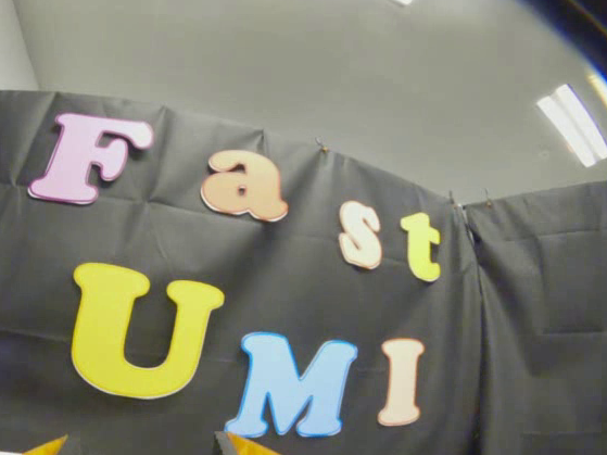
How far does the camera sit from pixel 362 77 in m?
2.322

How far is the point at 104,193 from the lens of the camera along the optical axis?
0.778 m

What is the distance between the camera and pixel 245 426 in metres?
0.714

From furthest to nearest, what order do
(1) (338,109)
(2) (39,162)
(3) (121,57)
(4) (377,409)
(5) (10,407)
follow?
(1) (338,109) → (3) (121,57) → (4) (377,409) → (2) (39,162) → (5) (10,407)

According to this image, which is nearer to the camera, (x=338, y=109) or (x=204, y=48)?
(x=204, y=48)

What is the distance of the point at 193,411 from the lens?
66.1 cm

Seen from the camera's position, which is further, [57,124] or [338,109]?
[338,109]

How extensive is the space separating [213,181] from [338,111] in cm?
199.5

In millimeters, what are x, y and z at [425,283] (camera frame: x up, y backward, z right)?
(-204, -1242, 471)

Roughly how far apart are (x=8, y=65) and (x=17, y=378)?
240.5 centimetres

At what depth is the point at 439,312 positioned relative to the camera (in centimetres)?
123.4

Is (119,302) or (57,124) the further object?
(57,124)

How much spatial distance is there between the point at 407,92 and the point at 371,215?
1721 millimetres

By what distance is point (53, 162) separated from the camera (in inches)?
29.40

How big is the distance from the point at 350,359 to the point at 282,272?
13.74 inches

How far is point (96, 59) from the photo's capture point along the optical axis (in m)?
2.026

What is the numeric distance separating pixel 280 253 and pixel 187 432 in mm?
580

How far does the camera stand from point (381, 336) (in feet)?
3.413

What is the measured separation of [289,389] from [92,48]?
2677mm

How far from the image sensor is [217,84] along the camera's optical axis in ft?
7.904

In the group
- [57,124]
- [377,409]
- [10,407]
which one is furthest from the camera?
[377,409]

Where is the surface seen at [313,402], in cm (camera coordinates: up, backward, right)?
(-51.3, -83.5, 6.4)

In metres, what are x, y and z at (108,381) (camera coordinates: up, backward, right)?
(-0.373, -0.579, -0.395)
